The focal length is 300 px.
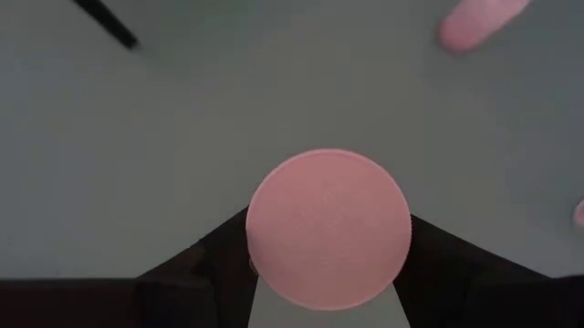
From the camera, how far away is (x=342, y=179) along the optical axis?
0.242ft

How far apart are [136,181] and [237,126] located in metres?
0.089

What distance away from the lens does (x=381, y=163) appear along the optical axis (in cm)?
23.9

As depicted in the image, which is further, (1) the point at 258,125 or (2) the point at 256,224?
(1) the point at 258,125

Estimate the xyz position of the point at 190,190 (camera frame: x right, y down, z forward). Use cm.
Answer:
(-8.1, 1.9, 23.0)

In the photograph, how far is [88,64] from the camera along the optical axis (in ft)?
0.749

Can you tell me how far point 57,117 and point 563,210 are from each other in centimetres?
41.6

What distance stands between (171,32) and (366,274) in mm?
238

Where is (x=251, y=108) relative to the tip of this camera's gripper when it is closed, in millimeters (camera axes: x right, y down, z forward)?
(-44, -65, 125)

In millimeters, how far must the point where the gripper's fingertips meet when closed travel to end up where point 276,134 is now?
135

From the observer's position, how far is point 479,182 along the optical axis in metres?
0.243

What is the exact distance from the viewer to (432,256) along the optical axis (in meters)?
0.070

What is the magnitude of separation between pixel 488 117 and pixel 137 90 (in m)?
0.286

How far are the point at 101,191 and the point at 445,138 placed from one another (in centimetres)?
27.7

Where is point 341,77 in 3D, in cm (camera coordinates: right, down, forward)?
(3.8, -7.2, 23.9)

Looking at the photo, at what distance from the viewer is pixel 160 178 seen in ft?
0.751

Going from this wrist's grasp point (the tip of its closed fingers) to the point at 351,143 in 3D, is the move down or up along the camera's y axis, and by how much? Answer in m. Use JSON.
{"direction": "up", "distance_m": 0.038}

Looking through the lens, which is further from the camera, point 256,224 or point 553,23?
point 553,23

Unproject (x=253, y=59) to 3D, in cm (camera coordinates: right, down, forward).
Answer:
(-3.3, -8.6, 23.6)

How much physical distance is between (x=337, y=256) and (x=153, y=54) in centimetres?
22.8

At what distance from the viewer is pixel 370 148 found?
23.9cm

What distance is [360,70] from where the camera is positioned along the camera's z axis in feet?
0.787

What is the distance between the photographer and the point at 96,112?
22.8cm

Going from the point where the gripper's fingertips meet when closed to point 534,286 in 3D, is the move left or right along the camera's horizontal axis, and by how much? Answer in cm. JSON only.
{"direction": "right", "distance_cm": 2.6}
